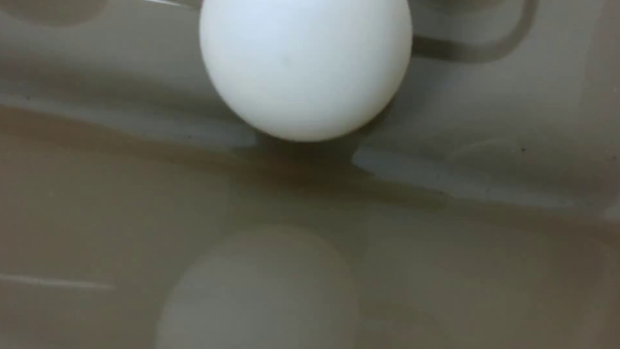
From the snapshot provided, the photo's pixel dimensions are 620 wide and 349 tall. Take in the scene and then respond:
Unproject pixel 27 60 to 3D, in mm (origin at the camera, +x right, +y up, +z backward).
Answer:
(-65, 26, -142)

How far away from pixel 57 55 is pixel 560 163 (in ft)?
0.392

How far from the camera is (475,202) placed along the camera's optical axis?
13.3 cm

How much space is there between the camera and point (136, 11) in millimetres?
141

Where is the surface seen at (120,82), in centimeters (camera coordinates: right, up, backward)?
(-4.4, 2.2, -14.1)

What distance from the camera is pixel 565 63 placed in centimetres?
13.5

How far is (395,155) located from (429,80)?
0.020 m

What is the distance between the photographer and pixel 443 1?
139mm

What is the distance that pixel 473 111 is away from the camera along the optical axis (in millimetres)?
135

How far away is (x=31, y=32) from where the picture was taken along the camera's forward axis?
14.2cm

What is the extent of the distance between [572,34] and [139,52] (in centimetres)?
10.2

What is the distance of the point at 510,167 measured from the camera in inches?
5.28

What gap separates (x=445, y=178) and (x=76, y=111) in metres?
0.087

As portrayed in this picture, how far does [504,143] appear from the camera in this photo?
134 mm

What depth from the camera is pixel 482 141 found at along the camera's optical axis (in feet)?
0.442

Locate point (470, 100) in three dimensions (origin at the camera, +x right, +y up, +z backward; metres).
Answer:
(0.038, 0.017, -0.136)

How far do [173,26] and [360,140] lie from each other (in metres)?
0.051

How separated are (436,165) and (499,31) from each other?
3.6 centimetres
